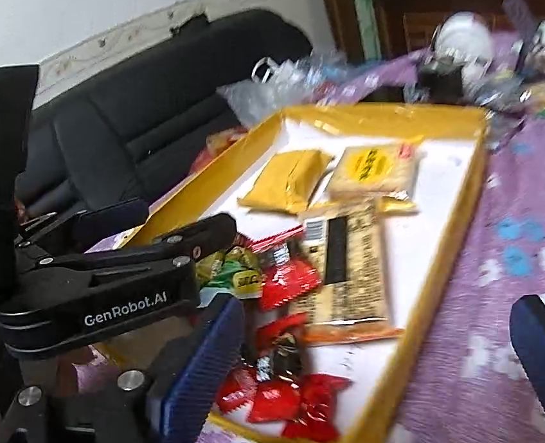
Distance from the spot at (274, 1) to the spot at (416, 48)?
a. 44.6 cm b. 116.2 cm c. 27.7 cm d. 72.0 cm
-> d.
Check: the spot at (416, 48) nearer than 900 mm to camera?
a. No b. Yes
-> a.
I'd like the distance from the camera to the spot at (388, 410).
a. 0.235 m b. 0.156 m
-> b.
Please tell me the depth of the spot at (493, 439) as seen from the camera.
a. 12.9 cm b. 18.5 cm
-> a.
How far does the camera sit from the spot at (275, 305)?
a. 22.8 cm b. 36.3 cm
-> a.
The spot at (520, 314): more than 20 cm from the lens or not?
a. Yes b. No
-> b.
